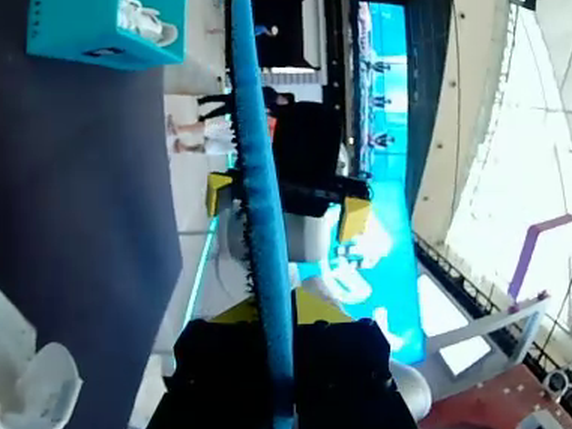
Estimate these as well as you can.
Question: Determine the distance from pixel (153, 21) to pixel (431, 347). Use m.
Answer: about 2.30 m

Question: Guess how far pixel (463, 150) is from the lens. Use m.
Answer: about 5.51 m

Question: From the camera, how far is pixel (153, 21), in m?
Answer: about 0.45 m

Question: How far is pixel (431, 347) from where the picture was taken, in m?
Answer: about 1.91 m

